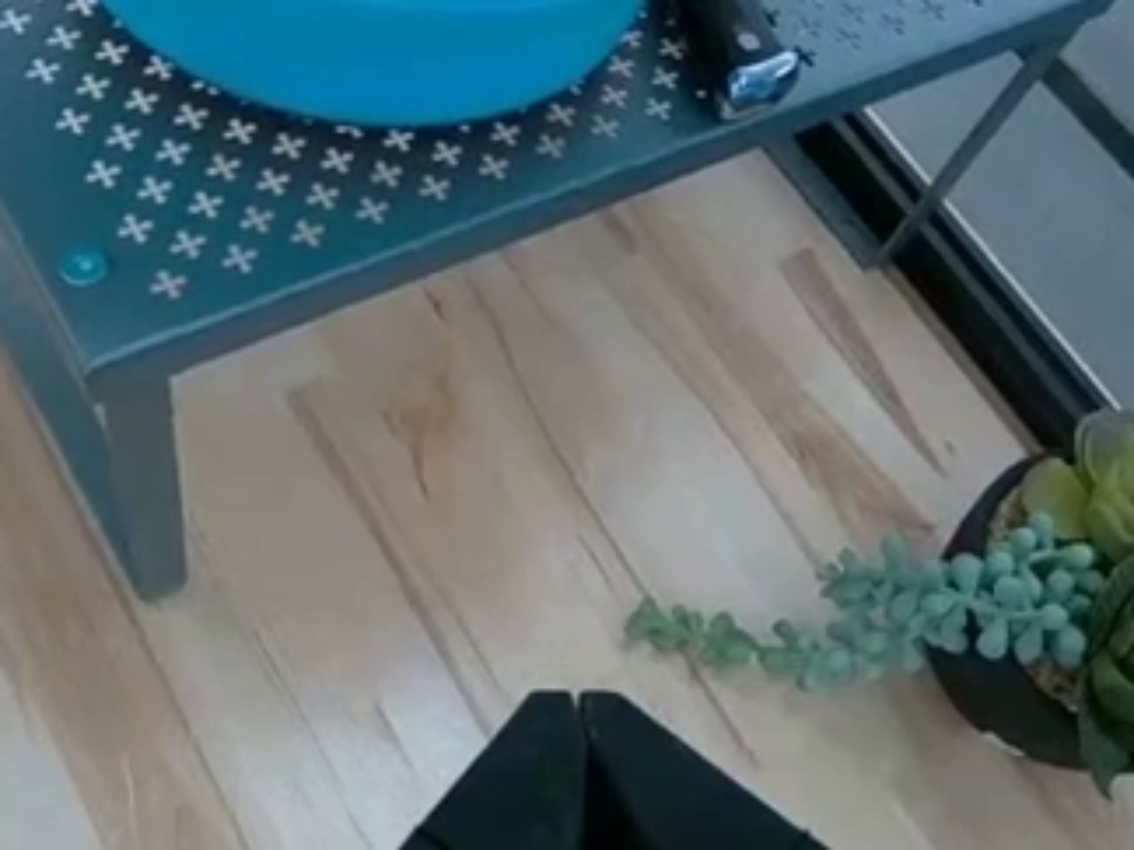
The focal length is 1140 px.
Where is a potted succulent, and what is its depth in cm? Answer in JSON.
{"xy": [1093, 620], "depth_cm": 30.9}
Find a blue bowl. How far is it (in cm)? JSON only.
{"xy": [341, 43], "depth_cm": 21.5}
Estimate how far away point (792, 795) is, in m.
0.35
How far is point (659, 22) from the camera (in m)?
0.29
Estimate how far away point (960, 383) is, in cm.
43.9
